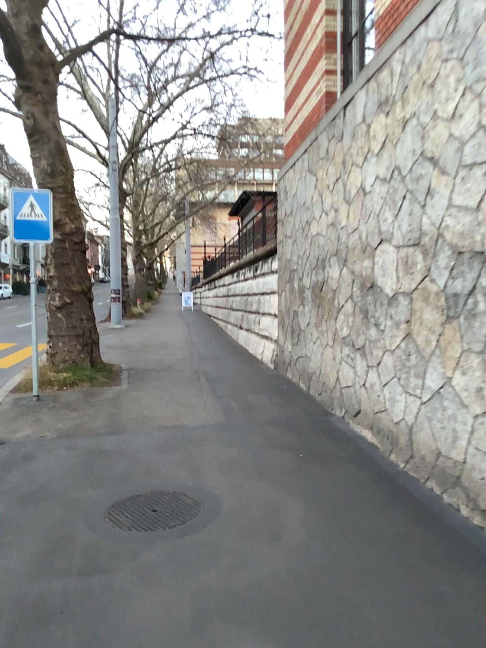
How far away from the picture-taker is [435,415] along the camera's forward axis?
4004 millimetres

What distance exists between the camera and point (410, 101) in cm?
436

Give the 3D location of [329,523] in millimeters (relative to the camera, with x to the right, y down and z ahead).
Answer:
(566, 1345, 3473)

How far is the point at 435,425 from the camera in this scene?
3998mm

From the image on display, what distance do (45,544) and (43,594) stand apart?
0.57 m

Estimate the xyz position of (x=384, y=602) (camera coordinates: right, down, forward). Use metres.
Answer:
(0.70, 1.40, 2.62)

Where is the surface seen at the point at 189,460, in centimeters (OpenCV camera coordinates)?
(-47, 128, 477)

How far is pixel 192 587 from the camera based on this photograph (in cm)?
280

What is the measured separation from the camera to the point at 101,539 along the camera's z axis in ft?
11.0

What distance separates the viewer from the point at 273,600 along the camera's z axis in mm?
2672

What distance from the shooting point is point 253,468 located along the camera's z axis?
4.53 meters

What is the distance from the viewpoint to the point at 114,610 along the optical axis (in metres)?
2.62

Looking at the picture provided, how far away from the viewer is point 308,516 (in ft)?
11.8

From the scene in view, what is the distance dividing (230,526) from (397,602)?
1.21m

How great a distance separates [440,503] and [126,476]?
95.8 inches

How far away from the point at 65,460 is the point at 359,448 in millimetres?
2678
